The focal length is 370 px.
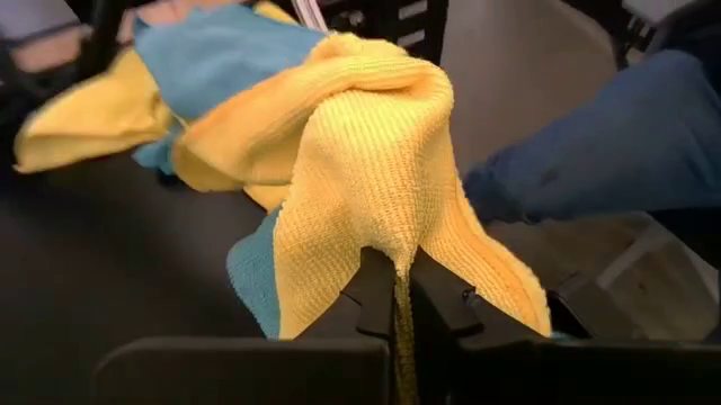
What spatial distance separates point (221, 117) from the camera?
0.501 feet

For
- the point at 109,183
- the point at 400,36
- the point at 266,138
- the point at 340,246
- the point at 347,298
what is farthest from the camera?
the point at 400,36

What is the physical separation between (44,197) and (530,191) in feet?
2.24

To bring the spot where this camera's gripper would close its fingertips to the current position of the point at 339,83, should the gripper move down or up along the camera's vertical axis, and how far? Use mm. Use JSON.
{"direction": "up", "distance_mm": 58}

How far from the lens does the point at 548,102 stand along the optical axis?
146.2cm

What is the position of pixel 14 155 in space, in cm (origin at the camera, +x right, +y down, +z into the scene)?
(-33.7, -4.8, 34.8)

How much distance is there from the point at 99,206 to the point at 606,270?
115.2cm

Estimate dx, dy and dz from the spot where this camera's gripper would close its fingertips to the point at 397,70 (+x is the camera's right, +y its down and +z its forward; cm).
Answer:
(0.1, -6.2, 0.6)

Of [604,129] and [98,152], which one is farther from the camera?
[604,129]

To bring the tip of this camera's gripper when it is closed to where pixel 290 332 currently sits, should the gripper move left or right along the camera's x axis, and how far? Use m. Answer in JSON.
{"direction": "left", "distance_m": 0.033}

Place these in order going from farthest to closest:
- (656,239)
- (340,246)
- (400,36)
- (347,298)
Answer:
(656,239) > (400,36) > (340,246) > (347,298)

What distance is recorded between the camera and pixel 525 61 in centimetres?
160.6

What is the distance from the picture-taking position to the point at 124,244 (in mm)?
288

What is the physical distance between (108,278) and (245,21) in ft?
0.80

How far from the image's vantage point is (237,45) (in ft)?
1.01

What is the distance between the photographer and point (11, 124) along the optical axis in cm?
35.6

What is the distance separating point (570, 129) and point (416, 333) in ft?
2.23

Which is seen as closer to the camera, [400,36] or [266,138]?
[266,138]

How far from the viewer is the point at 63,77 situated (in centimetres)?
36.0

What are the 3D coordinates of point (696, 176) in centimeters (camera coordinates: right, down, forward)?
(51.0, -4.6, 55.2)

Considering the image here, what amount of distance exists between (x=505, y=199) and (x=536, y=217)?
7.3cm

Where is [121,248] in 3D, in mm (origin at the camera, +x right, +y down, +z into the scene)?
(-192, 33, 286)

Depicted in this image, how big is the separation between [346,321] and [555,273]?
1.13m

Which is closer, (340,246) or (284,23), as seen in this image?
(340,246)

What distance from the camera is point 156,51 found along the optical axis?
30.5cm

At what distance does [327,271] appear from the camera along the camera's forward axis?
0.355 feet

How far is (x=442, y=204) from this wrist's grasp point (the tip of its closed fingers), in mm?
25
